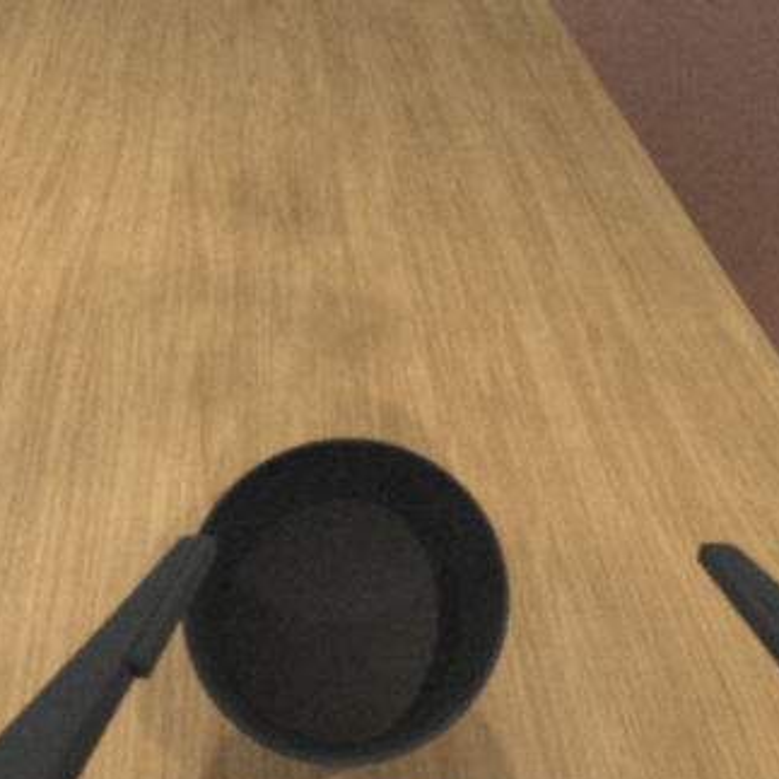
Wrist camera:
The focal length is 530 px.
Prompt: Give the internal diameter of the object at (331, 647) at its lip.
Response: 15.1 cm

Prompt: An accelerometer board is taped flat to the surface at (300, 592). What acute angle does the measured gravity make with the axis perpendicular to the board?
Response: 0 deg

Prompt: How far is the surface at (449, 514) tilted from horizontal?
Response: 83 deg

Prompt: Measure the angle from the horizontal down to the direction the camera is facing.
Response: 53 deg

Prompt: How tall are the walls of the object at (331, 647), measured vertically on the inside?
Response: 6.2 cm

